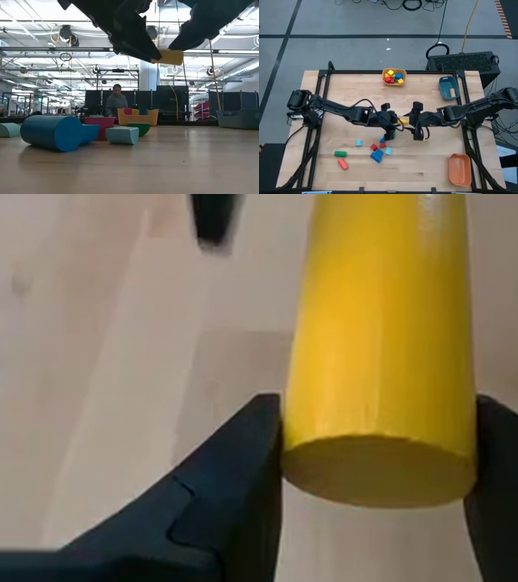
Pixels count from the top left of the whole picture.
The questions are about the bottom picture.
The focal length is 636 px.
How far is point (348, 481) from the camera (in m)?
0.092
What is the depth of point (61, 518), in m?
0.251
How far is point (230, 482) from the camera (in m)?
0.074
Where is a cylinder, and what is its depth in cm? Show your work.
Location: (379, 318)
Edge pixels: (297, 321), (470, 321)
Apparent size = 470 - 297 = 173 px
Actual size: about 2.6 cm
Distance = focal length * actual size / apparent size = 636 * 2.6 / 173 = 9.6 cm
